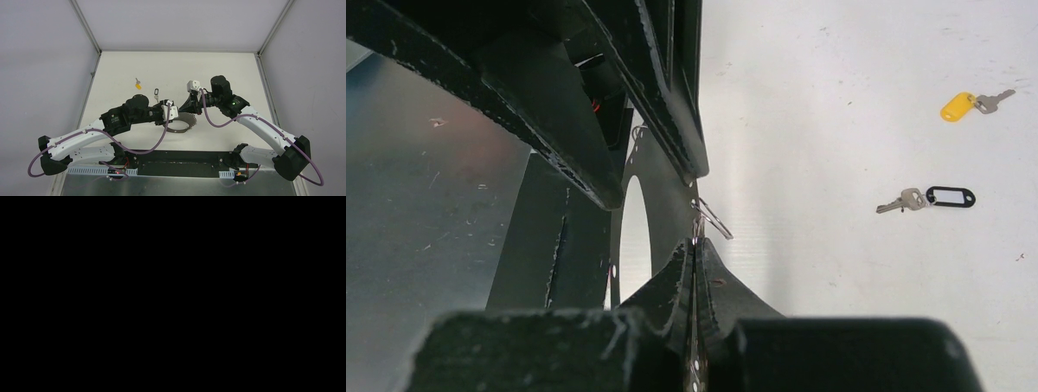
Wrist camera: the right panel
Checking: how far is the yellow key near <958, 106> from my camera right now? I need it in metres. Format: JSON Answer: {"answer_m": 0.44}
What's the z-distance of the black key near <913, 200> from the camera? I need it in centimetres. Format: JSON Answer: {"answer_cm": 39}
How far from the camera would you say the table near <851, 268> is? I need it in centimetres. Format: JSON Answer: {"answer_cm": 37}
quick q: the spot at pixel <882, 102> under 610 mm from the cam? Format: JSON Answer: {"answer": true}
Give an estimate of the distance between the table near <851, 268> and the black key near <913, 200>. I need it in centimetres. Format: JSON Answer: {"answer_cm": 11}
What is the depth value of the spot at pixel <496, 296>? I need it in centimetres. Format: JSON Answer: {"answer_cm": 40}
